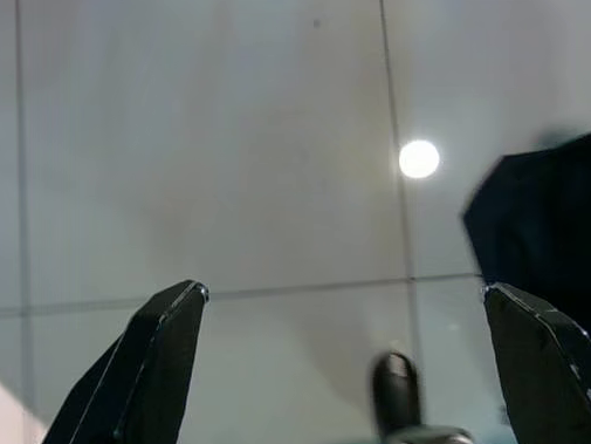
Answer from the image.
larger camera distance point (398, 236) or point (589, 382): Point (398, 236).
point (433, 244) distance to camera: 577mm.
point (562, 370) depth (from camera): 73mm.
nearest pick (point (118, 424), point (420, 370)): Point (118, 424).
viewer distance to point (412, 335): 569mm.
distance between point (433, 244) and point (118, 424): 543mm.
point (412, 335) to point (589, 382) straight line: 519mm.
